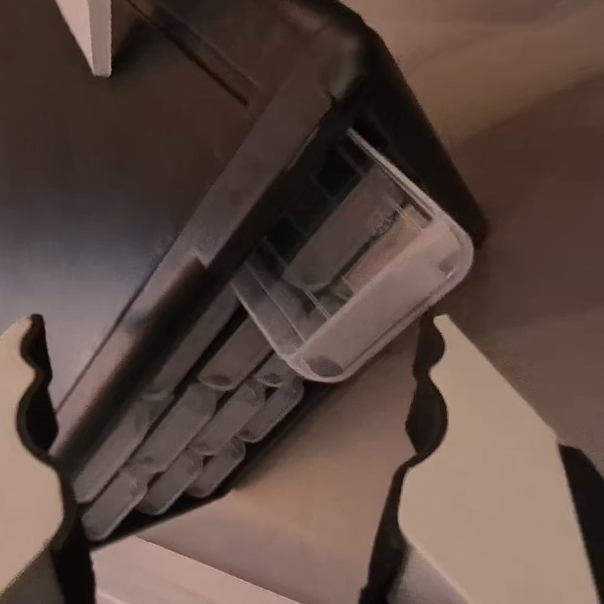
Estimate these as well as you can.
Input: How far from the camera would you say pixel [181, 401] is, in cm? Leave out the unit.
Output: 20.4
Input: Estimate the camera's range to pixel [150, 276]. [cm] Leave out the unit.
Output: 14.4
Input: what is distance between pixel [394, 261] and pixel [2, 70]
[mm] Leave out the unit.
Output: 164
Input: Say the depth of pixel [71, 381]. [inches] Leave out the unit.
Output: 6.1
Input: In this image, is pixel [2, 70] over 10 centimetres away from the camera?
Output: Yes
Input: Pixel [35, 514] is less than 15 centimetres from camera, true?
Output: Yes
